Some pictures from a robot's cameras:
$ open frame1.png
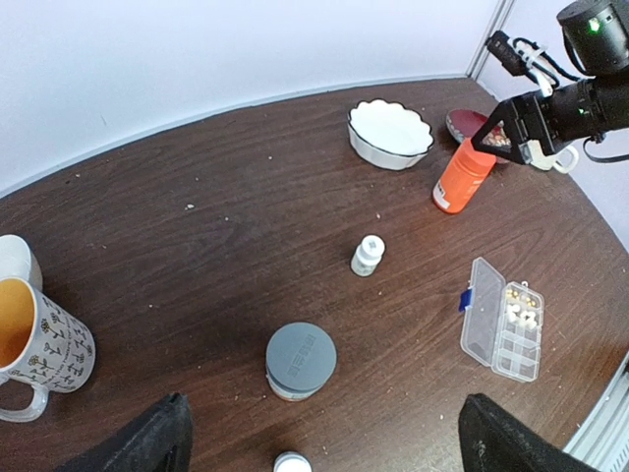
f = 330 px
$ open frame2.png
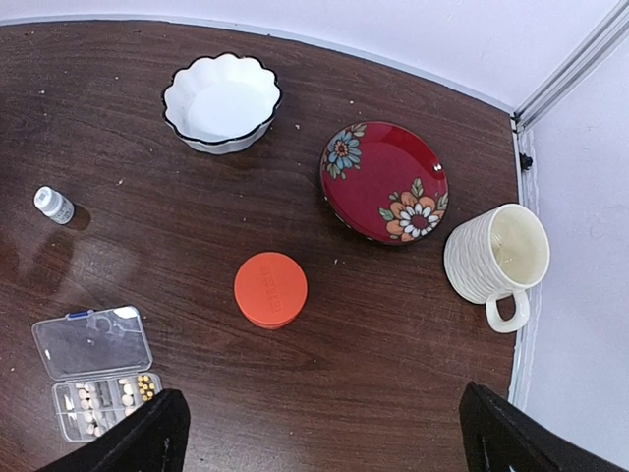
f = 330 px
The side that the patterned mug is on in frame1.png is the left.
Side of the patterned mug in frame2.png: right.
